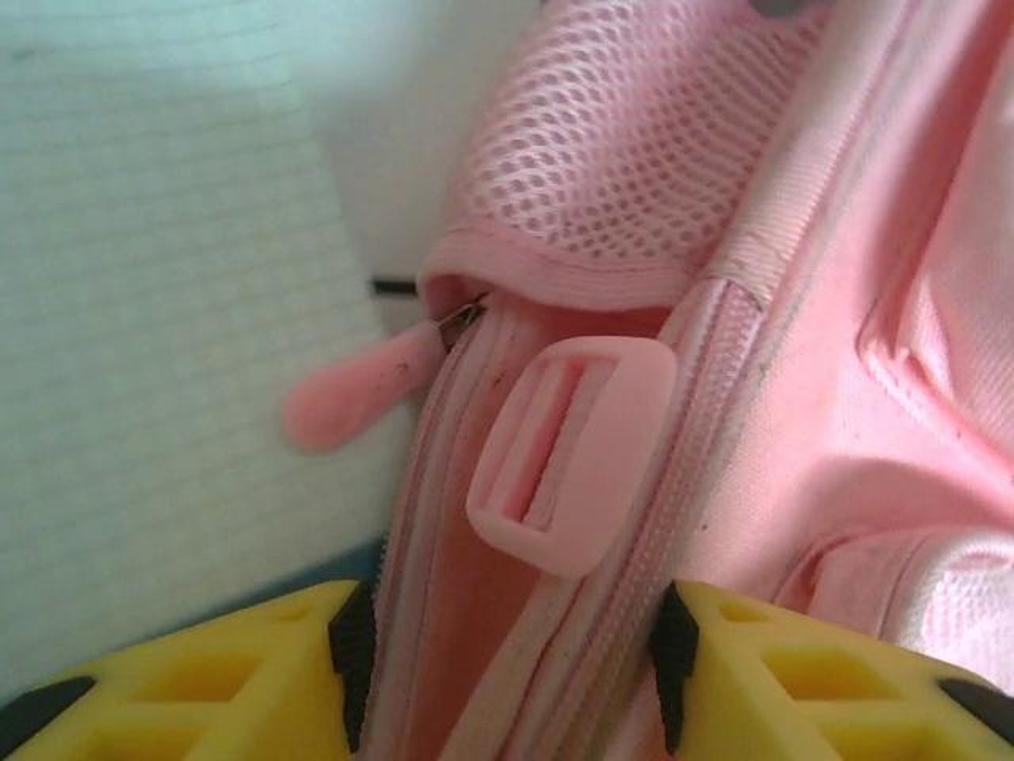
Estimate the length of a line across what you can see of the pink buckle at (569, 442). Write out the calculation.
True span ≈ 2.6 cm
Edges: (500, 412), (642, 475)
Span in the image = √((642 - 500)² + (475 - 412)²) = 155 px
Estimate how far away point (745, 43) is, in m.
0.130
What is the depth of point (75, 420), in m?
0.103
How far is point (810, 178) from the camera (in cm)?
10.5
